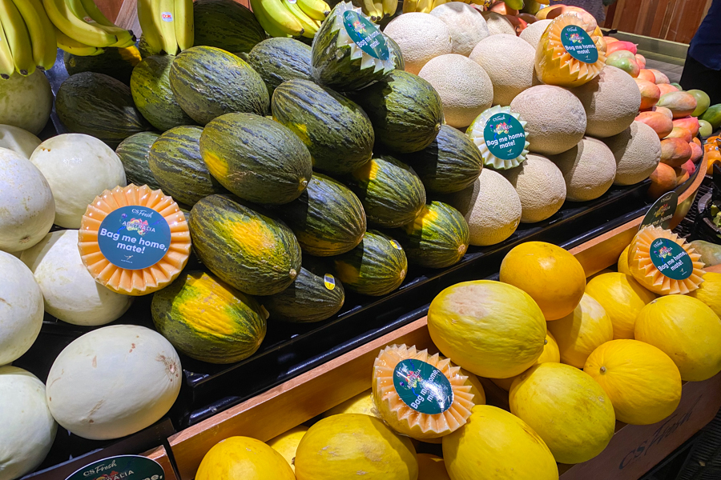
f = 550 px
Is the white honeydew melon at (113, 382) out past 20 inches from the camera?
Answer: yes
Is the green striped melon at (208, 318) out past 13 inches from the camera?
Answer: yes
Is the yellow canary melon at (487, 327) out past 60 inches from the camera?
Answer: no
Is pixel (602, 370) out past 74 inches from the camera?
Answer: no
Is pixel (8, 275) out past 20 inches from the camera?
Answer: yes
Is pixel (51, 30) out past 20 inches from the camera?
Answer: yes
